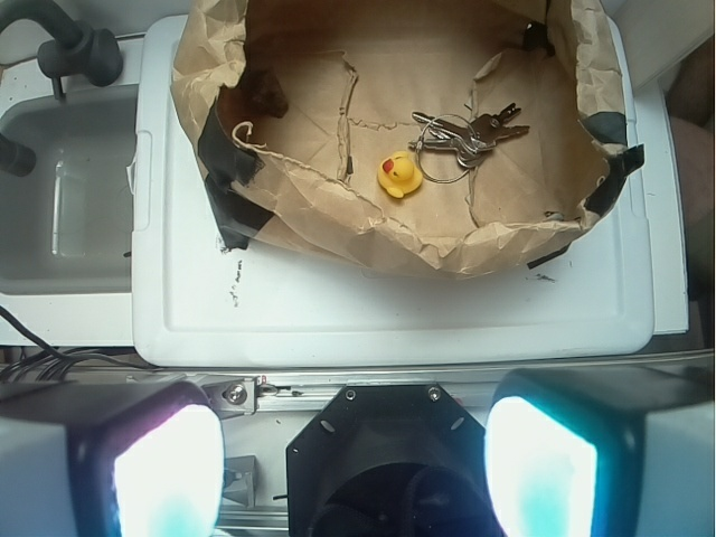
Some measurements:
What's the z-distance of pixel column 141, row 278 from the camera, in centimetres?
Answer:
Close to 29.3 cm.
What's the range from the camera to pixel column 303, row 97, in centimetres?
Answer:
Pixel column 303, row 97 sits about 29.9 cm away.
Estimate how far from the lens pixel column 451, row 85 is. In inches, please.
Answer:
Somewhere near 11.7 in.
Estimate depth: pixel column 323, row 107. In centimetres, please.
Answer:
29.8 cm or so.
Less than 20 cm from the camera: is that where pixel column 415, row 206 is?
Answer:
no
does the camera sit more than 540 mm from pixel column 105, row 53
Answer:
no
